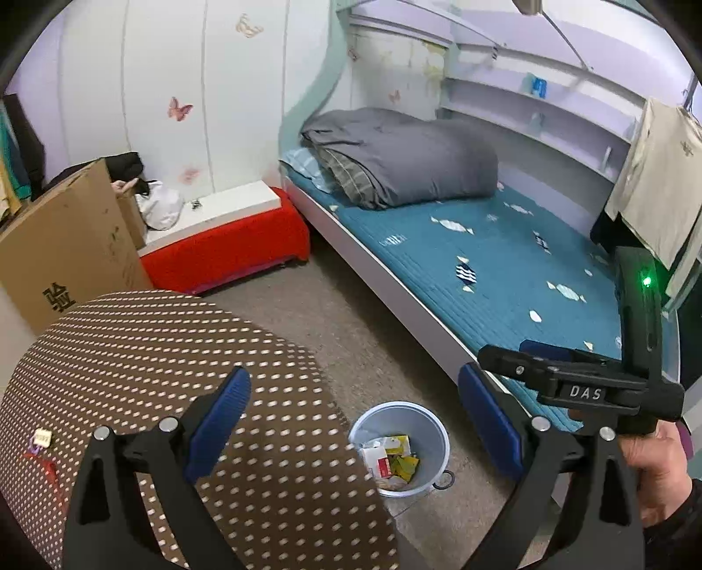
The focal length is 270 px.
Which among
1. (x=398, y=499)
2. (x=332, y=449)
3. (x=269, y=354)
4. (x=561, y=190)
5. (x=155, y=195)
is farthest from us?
(x=561, y=190)

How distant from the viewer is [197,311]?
0.253 metres

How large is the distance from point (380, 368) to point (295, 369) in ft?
2.751

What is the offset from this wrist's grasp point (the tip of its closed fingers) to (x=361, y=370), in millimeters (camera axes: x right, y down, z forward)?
(32, 261, 868)

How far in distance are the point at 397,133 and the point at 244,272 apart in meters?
0.947

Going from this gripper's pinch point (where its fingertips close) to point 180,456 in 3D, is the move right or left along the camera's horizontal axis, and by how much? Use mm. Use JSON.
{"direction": "left", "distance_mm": 49}

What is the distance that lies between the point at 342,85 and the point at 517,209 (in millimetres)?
1156

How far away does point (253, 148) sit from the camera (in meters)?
1.186

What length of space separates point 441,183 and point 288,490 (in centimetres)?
115.2

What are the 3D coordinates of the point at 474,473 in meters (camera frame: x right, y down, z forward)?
(0.412, 0.614, 0.698)

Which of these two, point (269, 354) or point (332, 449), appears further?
point (269, 354)

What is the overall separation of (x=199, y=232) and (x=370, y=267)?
0.752 metres

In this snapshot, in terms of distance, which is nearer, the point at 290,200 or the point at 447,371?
the point at 447,371

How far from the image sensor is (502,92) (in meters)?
1.090

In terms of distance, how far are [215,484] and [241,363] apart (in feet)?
0.354

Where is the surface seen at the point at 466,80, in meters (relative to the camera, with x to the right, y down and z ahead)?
(0.727, -1.359, 1.211)

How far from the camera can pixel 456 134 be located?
1.042 metres

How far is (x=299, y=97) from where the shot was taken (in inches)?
43.70

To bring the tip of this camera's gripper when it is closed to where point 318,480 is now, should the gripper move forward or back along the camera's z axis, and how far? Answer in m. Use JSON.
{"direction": "forward", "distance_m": 0.020}

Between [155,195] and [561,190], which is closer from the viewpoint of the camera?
[155,195]

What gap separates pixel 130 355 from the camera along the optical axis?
0.203 metres

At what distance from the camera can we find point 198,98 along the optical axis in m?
0.853

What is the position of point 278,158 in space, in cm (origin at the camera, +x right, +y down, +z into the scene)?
(-40.3, -73.2, 129.5)

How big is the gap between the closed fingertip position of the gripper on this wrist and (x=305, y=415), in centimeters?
8.7

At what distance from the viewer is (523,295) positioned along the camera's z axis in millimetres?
706

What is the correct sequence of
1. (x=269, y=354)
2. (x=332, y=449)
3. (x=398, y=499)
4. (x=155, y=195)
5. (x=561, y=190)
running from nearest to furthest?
(x=332, y=449) → (x=269, y=354) → (x=398, y=499) → (x=155, y=195) → (x=561, y=190)

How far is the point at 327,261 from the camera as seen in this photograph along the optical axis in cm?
144.9
